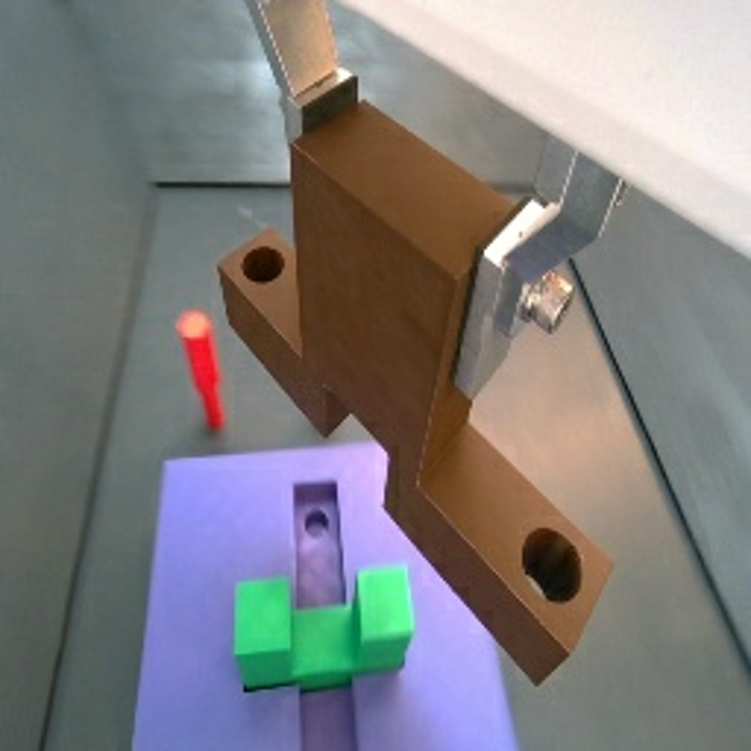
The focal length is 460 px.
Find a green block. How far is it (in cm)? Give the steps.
Pixel: (265, 605)
Edges: (264, 582), (264, 684)
Apparent span = 684 - 582 = 102 px
True span: about 5.7 cm
Depth = focal length * true span / apparent span = 460 * 5.7 / 102 = 25.7 cm
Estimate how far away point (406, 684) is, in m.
0.296
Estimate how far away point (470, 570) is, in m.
0.168
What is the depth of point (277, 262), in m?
0.235
